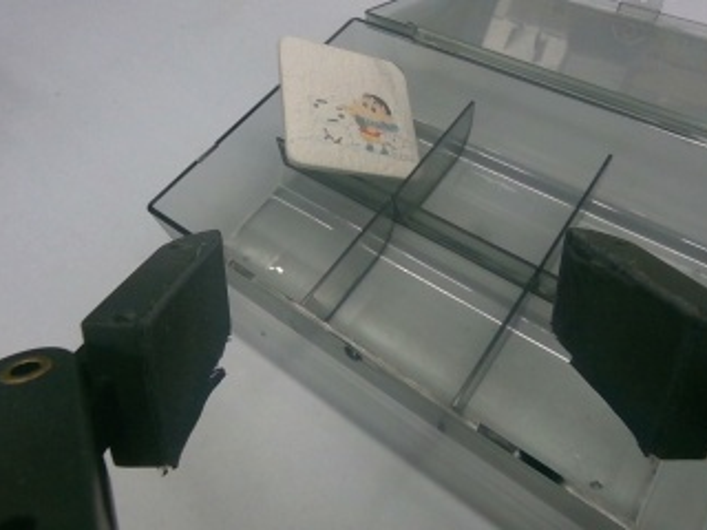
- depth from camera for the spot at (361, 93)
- About 193mm.
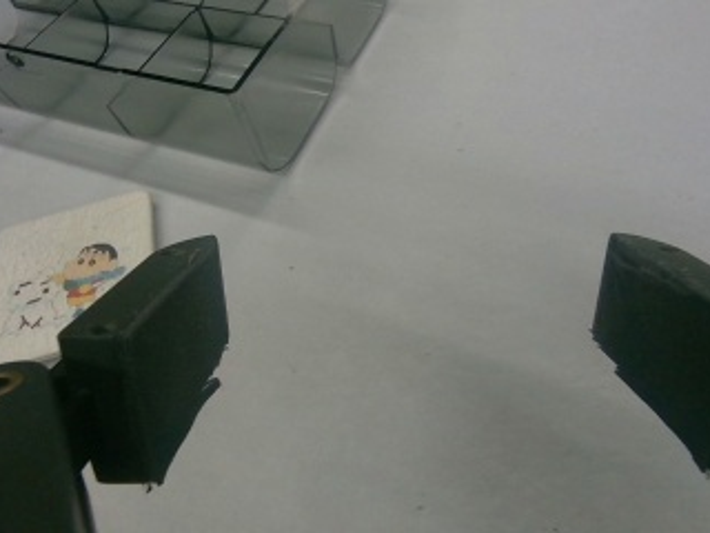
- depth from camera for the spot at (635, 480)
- About 117mm.
